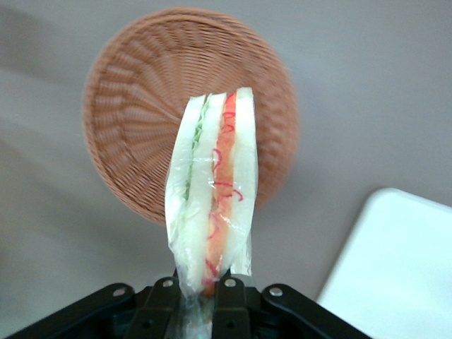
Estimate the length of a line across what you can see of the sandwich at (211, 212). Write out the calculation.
Real span ~ 4.5 cm
Edges: (165, 210), (252, 215)
Span in pixels = sqrt((252 - 165)**2 + (215 - 210)**2) = 87 px
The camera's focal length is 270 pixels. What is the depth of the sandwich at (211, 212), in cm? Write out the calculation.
Distance from the camera = focal length * real span / span in pixels = 270 * 4.5 / 87 = 14.0 cm
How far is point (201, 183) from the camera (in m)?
0.148
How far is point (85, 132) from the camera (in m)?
0.380
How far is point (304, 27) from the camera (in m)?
0.371
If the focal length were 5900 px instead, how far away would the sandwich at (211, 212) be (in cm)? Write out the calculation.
Distance from the camera = focal length * real span / span in pixels = 5900 * 4.5 / 87 = 305.2 cm
